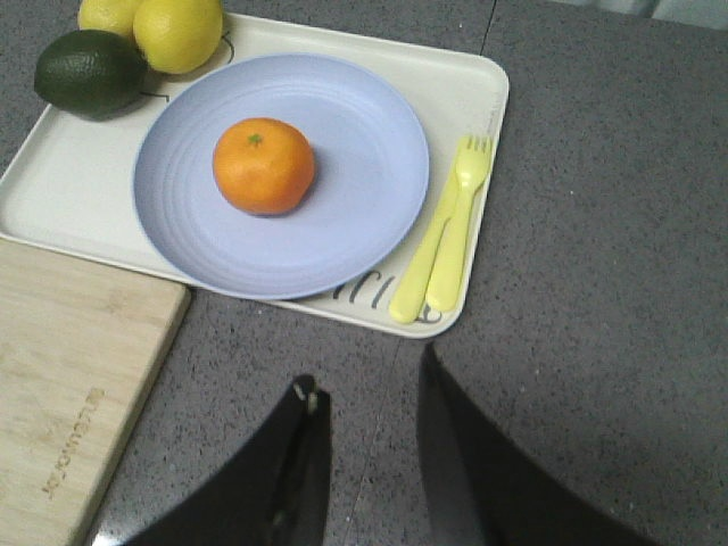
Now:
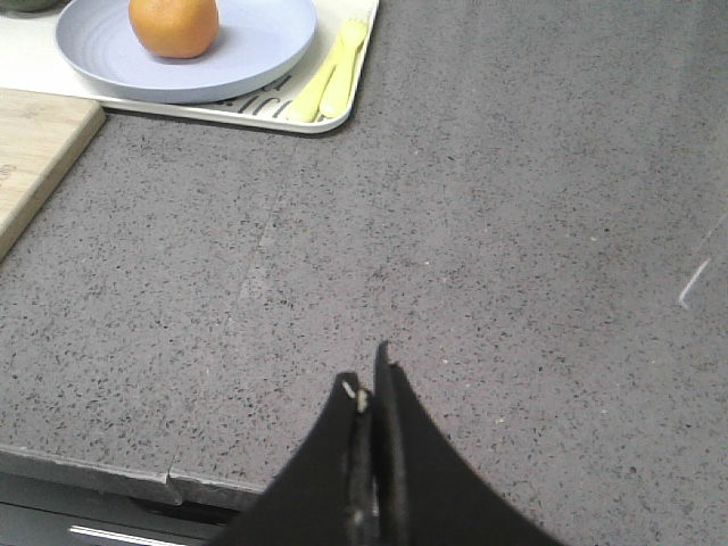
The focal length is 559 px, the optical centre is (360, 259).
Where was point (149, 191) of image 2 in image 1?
[239, 416]
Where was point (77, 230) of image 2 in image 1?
[169, 470]
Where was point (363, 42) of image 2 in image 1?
[483, 183]
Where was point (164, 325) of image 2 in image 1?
out of view
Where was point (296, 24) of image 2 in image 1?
[402, 150]
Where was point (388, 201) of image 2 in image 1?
hidden
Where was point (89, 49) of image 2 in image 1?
[170, 187]
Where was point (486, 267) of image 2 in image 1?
out of view
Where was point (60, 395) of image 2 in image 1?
out of view
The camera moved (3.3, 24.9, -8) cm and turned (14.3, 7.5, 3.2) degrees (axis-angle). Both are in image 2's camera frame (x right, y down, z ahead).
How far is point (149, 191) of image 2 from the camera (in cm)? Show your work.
Match in image 1: (239, 416)
Lens distortion: small
Without the rotation = (239, 416) rotated by (-14.3, -7.5, -3.2) degrees = (155, 602)
Parallax in y = 602 - 191 = 411 px
Pixels from centre = 602 - 259 = 343 px
Depth = (focal length * move down - pixels from centre * move ahead) / parallax = (559 * 24.9 - 343 * (-8)) / 411 = (13919.1 - (-2744)) / 411 = 16663.1 / 411 = 40.5 cm
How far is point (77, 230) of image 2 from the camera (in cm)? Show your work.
Match in image 1: (169, 470)
Lens distortion: small
Without the rotation = (169, 470) rotated by (-14.3, -7.5, -3.2) degrees = (65, 686)
Parallax in y = 686 - 230 = 456 px
Pixels from centre = 686 - 259 = 427 px
Depth = (focal length * move down - pixels from centre * move ahead) / parallax = (559 * 24.9 - 427 * (-8)) / 456 = (13919.1 - (-3416)) / 456 = 17335.1 / 456 = 38.0 cm
